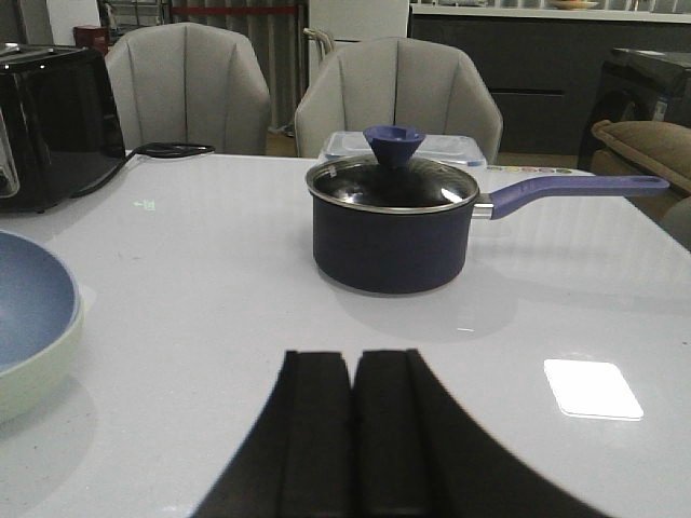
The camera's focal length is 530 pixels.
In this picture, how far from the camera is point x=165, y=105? 1.515 metres from the camera.
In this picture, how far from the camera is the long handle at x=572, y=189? 0.507 metres from the camera.
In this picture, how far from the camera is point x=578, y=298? 0.509 metres from the camera.
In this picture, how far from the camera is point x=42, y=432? 0.340 metres from the camera.
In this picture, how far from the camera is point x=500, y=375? 0.402 metres from the camera.
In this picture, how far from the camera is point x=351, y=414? 0.095 metres from the camera.
